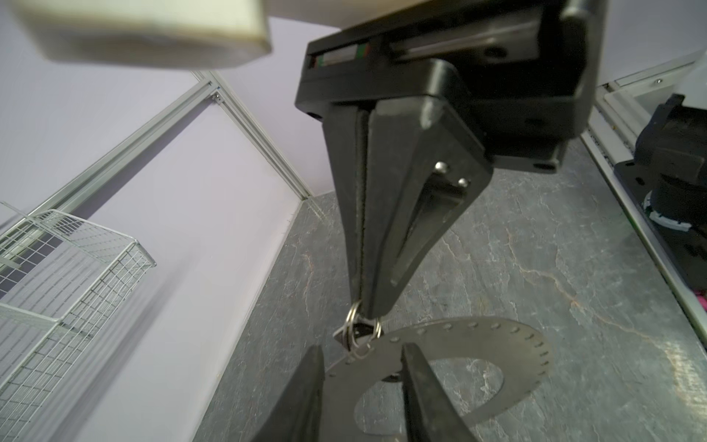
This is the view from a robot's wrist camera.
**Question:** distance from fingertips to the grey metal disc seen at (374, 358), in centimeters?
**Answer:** about 0.8 centimeters

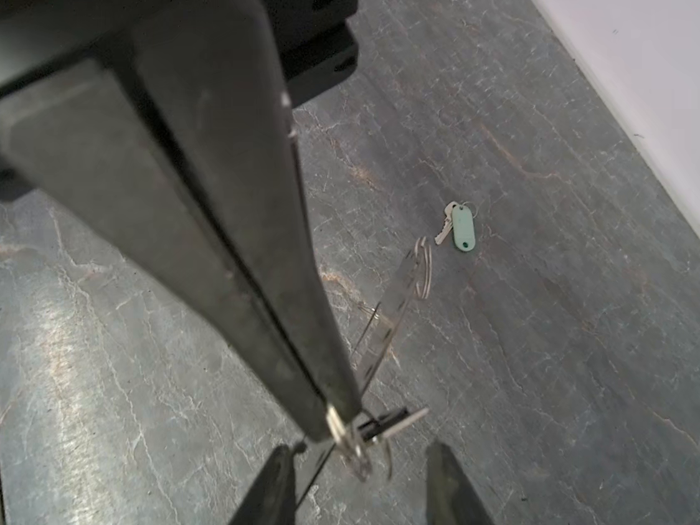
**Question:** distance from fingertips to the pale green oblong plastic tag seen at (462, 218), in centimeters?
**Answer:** about 37.1 centimeters

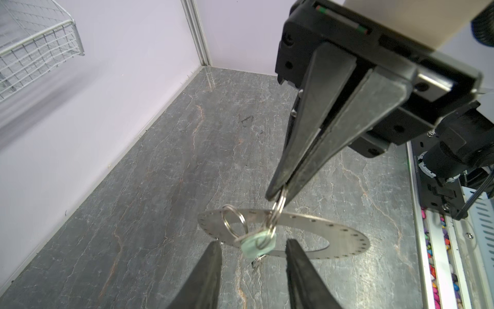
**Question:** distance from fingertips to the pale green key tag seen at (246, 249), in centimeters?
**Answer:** about 1.0 centimeters

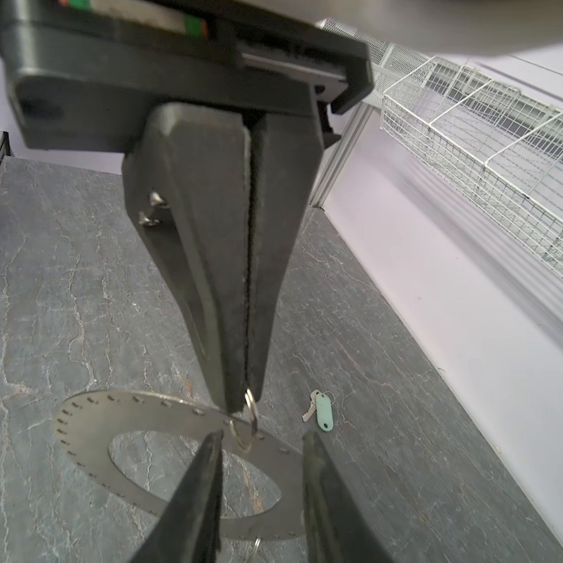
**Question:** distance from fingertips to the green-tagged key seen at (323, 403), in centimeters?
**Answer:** about 37.1 centimeters

